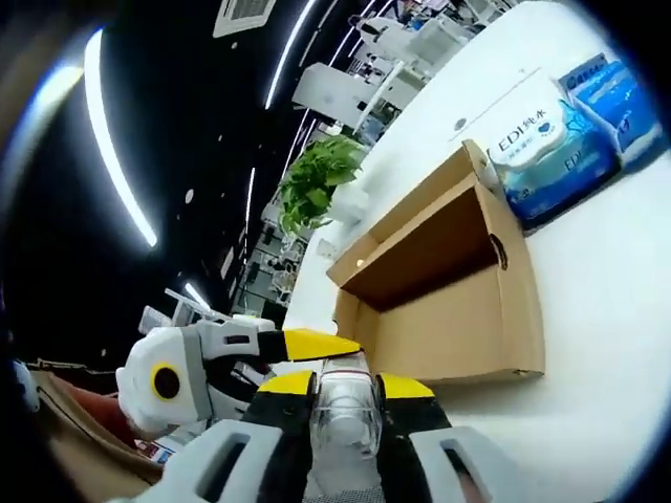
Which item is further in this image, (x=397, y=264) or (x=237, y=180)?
(x=237, y=180)

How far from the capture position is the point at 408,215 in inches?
15.48

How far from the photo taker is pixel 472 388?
0.574 feet

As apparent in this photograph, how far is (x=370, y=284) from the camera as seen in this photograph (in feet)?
1.160

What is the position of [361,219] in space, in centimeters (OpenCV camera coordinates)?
(5.5, -17.6, 75.4)

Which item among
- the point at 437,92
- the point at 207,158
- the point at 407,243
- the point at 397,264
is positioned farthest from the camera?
the point at 207,158

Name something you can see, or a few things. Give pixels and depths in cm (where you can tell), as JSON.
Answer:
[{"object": "potted plant", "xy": [320, 178], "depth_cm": 64.6}, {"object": "open shoe box", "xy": [446, 304], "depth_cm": 26.0}, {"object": "white table", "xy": [619, 314]}]

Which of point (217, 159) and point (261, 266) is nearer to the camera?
point (217, 159)

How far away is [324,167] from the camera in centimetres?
63.8

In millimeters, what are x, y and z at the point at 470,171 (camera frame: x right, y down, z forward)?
(189, -150, 273)

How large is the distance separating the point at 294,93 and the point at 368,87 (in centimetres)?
182.0

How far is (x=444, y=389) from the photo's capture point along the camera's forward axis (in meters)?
0.207

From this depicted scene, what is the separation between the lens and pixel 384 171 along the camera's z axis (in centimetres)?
72.5

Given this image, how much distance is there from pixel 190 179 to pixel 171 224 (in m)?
0.726

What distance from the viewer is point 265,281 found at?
231.65 inches

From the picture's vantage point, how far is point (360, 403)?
78 mm

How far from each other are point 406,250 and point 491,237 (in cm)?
13.9

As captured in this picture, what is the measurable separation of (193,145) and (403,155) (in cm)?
313.0
